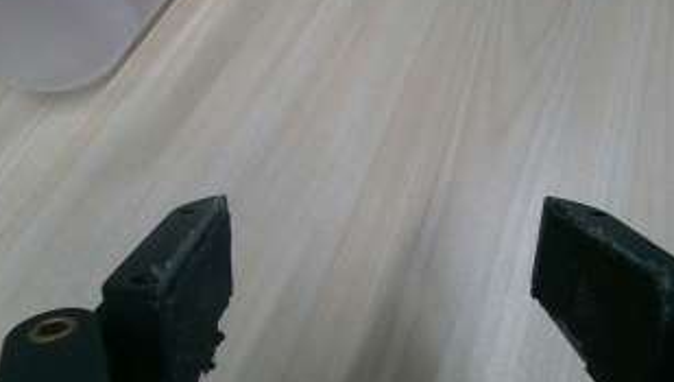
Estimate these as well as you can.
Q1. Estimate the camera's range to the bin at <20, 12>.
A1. around 11.0 centimetres

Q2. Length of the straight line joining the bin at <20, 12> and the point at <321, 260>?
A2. around 9.7 centimetres

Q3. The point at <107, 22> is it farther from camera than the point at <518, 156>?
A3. nope

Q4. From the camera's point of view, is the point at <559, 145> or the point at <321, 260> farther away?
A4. the point at <559, 145>

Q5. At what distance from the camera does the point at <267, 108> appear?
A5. around 15.7 centimetres

